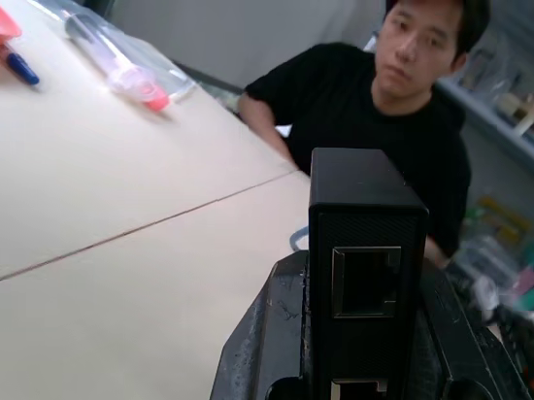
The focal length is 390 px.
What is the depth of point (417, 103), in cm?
79.8
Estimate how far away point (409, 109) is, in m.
0.80
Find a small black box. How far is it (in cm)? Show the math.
Pixel: (367, 218)
Opposite edges: (309, 300), (417, 301)
Size in the image = √((417 - 309)² + (301 - 300)²) = 108 px
Real size ≈ 2.0 cm
Distance = focal length · real size / size in the image = 390 · 2.0 / 108 = 7.2 cm
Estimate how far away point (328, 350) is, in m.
0.07
